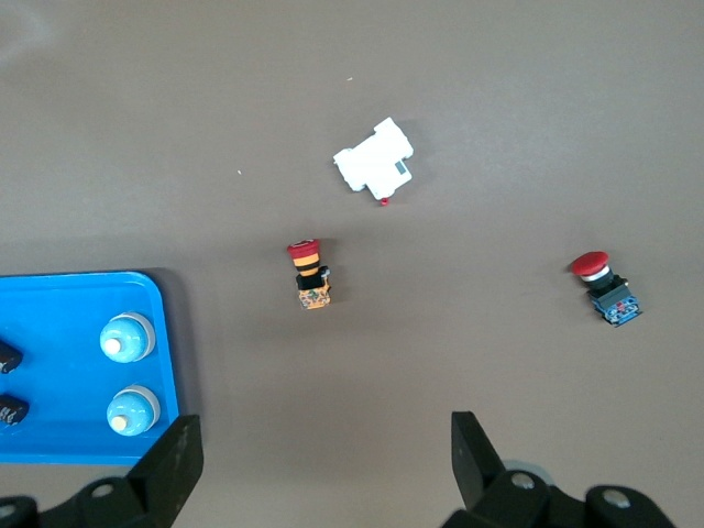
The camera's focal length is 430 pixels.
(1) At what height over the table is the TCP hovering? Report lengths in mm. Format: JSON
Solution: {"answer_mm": 348}
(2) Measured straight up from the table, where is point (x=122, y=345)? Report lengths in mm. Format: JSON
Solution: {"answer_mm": 41}
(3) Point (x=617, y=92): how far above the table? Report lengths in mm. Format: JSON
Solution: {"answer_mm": 0}
